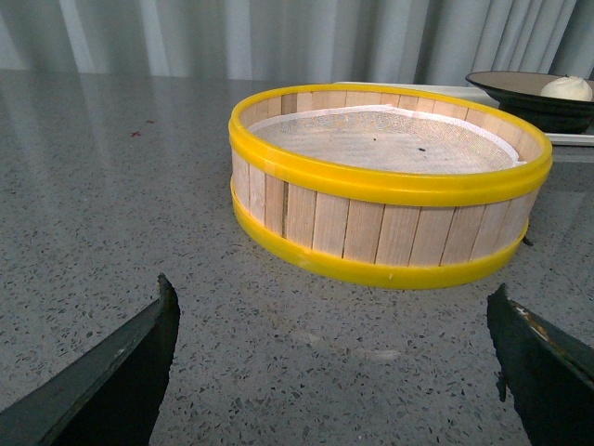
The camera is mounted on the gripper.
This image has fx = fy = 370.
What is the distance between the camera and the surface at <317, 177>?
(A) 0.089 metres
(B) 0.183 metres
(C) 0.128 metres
B
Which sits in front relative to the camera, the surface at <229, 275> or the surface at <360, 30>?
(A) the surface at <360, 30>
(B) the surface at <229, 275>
B
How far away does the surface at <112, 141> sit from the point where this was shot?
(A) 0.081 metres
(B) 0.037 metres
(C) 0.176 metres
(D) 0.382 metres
D
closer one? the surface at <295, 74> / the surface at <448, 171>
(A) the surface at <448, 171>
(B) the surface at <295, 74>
A
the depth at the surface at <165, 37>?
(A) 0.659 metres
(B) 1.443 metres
A
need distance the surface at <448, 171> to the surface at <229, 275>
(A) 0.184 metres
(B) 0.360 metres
A
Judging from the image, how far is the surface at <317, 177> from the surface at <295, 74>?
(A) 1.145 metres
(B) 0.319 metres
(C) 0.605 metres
C
